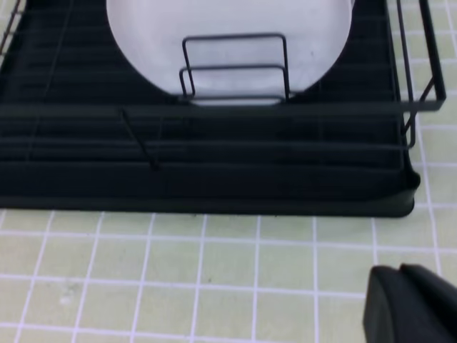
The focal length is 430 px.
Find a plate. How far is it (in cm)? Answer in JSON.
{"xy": [150, 28], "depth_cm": 36.1}
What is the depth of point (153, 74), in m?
0.389
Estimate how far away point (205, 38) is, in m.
0.358
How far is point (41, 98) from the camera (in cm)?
45.3
